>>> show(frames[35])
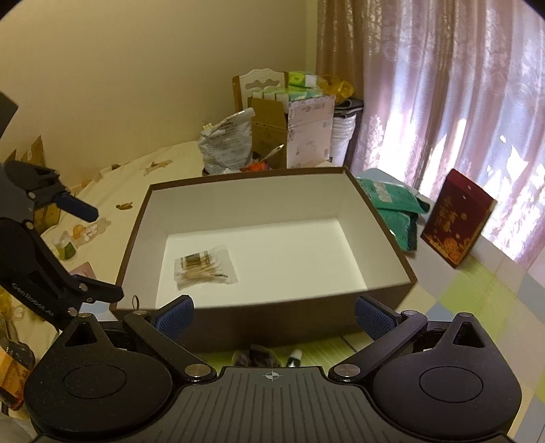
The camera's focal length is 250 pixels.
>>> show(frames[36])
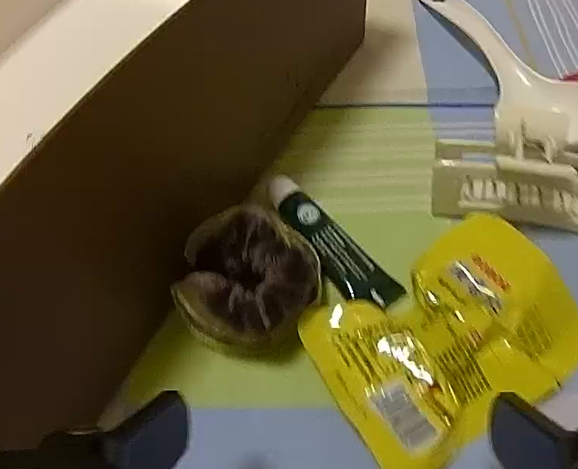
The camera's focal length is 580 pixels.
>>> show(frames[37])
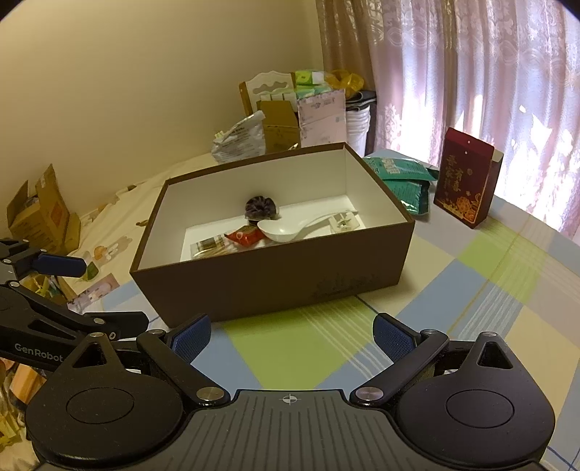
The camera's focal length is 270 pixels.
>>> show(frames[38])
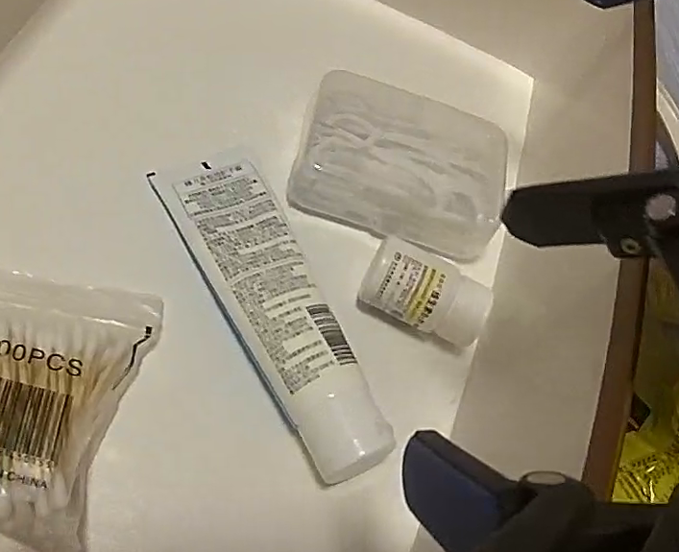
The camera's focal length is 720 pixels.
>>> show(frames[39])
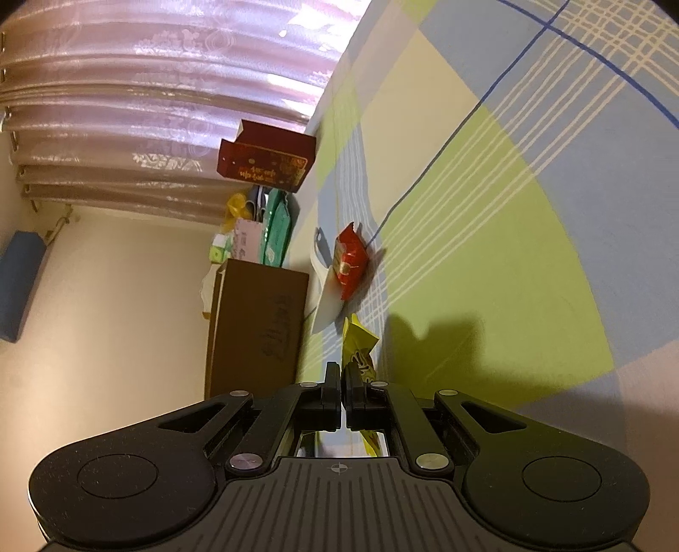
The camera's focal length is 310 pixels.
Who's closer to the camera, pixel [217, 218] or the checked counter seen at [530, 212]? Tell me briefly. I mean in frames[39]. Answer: The checked counter seen at [530, 212], it seems.
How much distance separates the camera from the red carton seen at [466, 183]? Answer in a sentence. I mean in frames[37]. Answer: The depth is 15.7 inches.
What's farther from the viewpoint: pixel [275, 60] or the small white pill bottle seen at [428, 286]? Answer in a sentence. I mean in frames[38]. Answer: Pixel [275, 60] is more distant.
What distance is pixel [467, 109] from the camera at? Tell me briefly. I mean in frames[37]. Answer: Estimated at 41.3 inches.
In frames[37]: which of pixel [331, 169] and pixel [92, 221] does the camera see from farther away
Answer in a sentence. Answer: That's pixel [92, 221].
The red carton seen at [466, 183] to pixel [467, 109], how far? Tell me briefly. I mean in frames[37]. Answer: Best guess: 43.0 inches.
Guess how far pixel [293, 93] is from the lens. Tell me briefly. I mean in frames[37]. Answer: About 41.8 inches.
